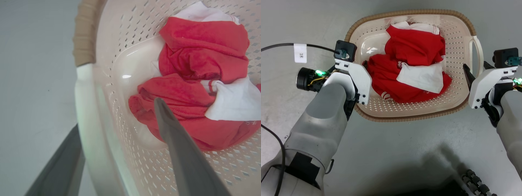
The distance from the camera to the surface at column 15, row 144 comes out to 22.8 cm.
Taking depth into account, the surface at column 15, row 144 and the surface at column 251, row 130 are 39.4 cm apart.
The surface at column 51, row 144 sits 23.6 cm from the camera.
A string stretched from the surface at column 162, row 44 to the surface at column 5, row 118 would measure 30.0 cm.
Going straight from the surface at column 51, row 144 to the surface at column 136, row 122 covers 15.5 cm.
The depth of the surface at column 241, row 71 is 18.2 cm.
Measured from the camera, the surface at column 136, row 122 is 22.8 cm away.
